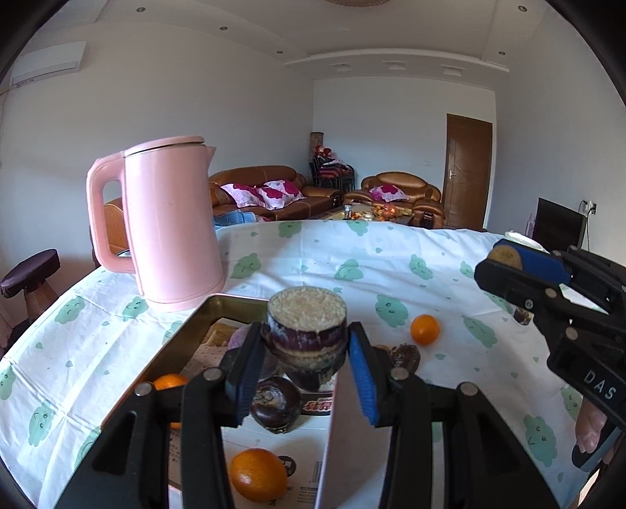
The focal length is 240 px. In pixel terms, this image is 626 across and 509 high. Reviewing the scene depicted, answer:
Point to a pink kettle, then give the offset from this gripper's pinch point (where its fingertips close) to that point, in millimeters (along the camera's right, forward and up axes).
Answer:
(171,227), offset (-167, 131, 85)

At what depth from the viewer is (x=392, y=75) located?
3.13 m

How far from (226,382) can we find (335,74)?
504.3 cm

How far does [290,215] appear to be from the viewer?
2.52 m

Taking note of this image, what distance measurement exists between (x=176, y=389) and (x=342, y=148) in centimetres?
474.7

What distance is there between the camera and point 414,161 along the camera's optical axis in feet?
11.90

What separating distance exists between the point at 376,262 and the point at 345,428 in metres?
0.31

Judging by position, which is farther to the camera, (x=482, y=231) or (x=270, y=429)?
(x=482, y=231)

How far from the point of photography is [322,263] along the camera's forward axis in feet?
1.35

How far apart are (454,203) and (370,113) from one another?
87.80 inches

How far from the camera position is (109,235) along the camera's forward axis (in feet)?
3.75

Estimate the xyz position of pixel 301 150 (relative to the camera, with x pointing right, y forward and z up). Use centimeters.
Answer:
(-8.4, 412.5, 221.1)

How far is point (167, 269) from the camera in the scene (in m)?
0.28

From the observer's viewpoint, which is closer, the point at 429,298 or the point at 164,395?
the point at 164,395

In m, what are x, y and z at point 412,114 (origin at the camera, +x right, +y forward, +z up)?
(1.884, 3.304, 2.709)

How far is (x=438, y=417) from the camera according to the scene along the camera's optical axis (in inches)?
2.39

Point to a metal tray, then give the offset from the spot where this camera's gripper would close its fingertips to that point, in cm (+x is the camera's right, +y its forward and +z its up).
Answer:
(176,345), offset (-11.9, 5.8, -3.6)

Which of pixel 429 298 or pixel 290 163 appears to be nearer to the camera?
pixel 429 298

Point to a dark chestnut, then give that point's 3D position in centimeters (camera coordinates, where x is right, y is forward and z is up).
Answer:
(407,354), at (9.0, 19.0, -7.7)

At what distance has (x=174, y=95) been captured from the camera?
179.8 centimetres
